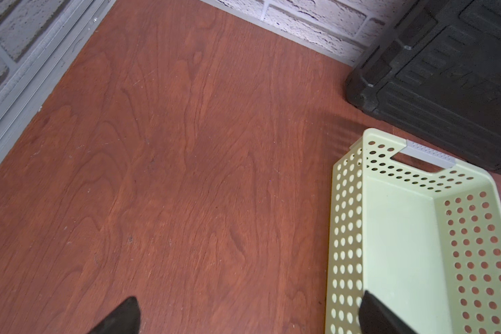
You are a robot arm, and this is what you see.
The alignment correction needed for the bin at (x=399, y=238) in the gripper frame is 219 millimetres right and 151 millimetres down.
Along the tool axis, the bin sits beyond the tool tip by 197 millimetres.
